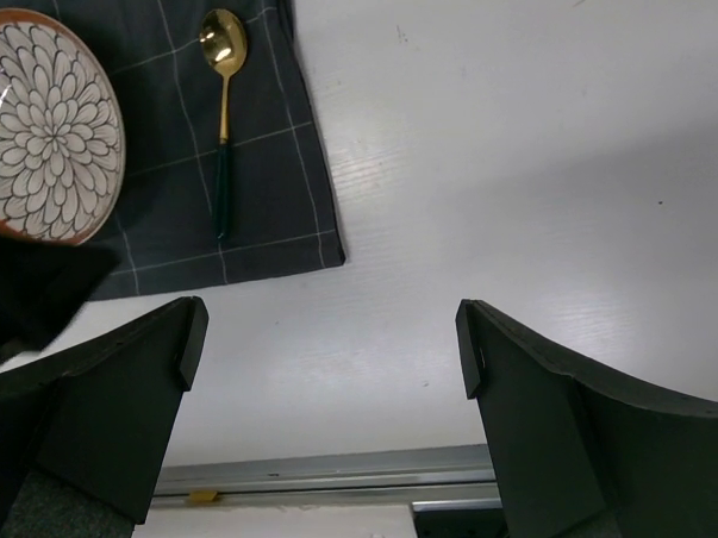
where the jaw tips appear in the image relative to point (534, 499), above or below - above
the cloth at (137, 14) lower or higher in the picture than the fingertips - higher
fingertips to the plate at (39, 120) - 42.0 cm
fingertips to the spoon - 29.9 cm
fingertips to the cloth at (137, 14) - 36.0 cm
